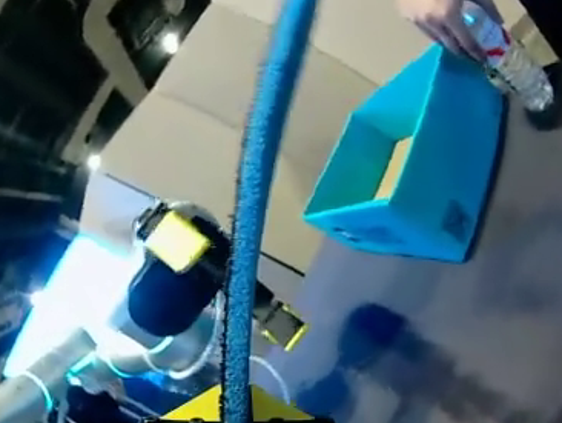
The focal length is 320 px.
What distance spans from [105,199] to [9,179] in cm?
353.8

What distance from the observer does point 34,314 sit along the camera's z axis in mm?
1410

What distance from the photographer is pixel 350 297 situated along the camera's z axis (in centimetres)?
61.2

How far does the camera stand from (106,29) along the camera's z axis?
3962mm

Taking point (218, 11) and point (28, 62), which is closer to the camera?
point (218, 11)

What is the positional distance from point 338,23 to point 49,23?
373.1cm

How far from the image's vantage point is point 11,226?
12.969 feet

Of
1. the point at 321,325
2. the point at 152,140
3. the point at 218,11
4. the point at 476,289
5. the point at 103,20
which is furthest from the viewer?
the point at 103,20

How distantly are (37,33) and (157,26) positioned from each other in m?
2.394

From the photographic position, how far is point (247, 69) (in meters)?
2.054

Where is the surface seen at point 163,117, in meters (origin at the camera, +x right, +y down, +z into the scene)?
(-0.723, -0.621, 1.914)

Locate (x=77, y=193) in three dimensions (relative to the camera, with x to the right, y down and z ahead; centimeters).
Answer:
(-369.4, -47.7, 511.7)

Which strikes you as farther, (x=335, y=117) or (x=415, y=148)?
(x=335, y=117)

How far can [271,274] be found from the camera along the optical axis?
6.203 feet

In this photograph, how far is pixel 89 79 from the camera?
170.49 inches

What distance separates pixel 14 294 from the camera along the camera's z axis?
424.4 cm

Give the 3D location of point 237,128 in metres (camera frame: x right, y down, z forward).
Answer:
(-0.270, -0.543, 2.041)

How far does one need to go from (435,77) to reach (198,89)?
1.888m

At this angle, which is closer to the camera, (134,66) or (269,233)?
(269,233)

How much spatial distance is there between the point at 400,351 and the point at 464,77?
1.333 feet

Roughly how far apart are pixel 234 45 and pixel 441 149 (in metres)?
2.049

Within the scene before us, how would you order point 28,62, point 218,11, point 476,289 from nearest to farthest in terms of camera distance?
point 476,289 < point 218,11 < point 28,62

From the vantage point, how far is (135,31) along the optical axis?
14.959 feet
